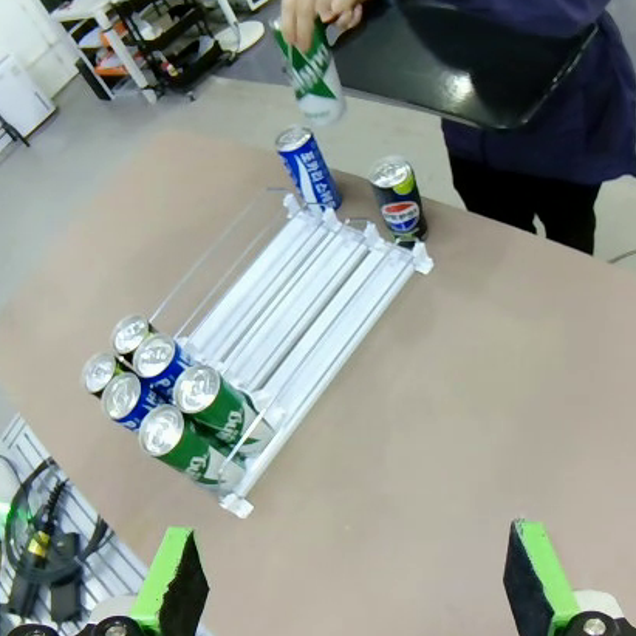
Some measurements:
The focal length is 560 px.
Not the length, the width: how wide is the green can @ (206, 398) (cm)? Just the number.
4.9

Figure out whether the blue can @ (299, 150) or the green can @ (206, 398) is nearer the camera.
green can

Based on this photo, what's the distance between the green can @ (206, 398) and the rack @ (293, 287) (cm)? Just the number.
25.5

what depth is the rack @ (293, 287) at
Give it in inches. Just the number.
28.6

